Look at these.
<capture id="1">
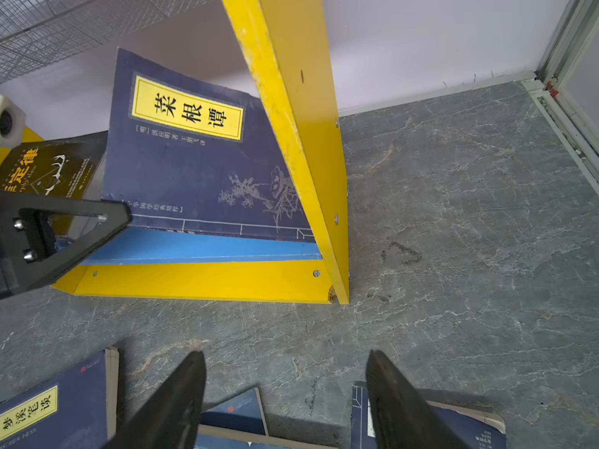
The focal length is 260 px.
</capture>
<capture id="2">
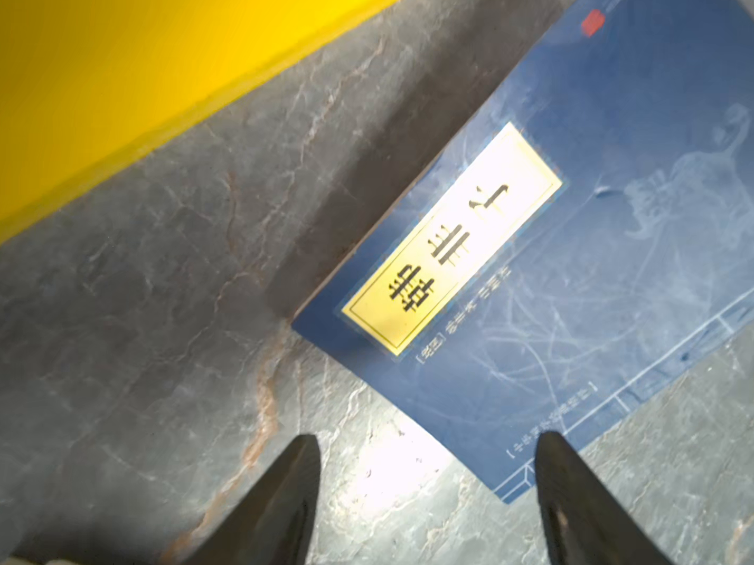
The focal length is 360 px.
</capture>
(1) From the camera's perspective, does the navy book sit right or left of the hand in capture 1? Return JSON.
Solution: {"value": "left"}
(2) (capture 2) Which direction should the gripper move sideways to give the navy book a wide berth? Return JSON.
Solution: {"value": "left"}
